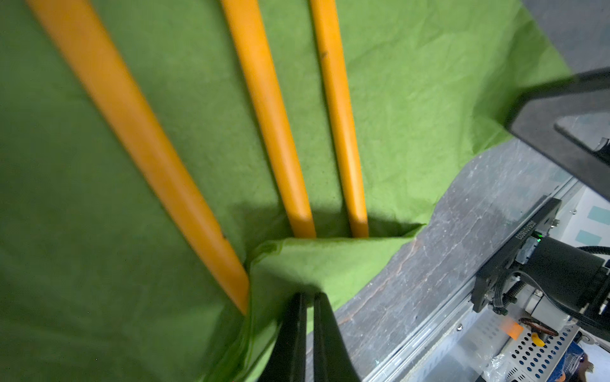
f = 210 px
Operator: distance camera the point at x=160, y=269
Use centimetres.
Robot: approximately 6.0cm
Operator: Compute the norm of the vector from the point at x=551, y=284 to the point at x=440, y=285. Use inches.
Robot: approximately 7.1in
